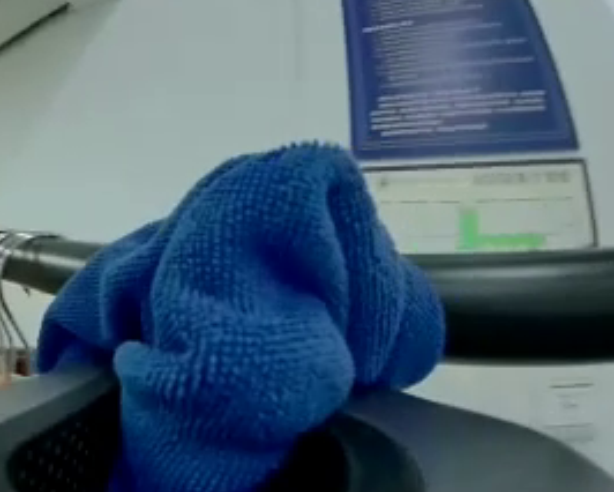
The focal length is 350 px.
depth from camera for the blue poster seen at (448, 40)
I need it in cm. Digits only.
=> 47.0
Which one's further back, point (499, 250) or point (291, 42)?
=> point (291, 42)
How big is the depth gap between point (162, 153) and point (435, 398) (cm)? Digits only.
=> 18.0
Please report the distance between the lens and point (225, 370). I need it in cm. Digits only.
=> 6.5
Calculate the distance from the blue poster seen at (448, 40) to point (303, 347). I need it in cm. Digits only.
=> 55.1
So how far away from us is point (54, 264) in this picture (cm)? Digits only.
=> 11.4
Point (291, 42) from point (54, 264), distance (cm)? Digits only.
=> 56.9
